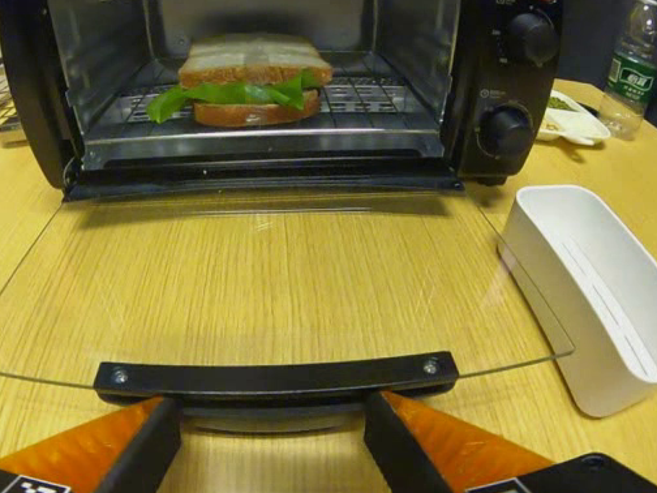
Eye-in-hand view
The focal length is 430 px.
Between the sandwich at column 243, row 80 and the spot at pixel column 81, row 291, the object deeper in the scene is the sandwich at column 243, row 80.
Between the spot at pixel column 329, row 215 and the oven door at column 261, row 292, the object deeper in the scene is the spot at pixel column 329, row 215.
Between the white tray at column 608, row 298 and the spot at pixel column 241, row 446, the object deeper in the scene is the white tray at column 608, row 298.
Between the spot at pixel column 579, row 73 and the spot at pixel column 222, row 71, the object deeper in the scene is the spot at pixel column 579, row 73.
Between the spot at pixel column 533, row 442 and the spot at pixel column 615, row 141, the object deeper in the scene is the spot at pixel column 615, row 141.
